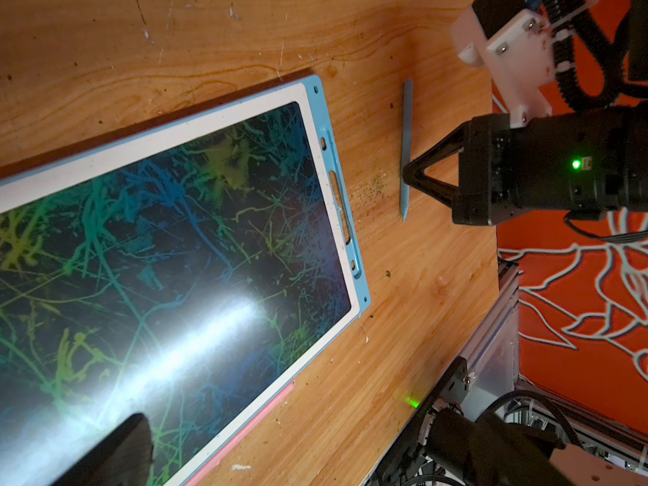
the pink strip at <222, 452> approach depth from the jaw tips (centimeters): 7.8
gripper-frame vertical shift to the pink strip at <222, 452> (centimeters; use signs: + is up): -13.3
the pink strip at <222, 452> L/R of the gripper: left
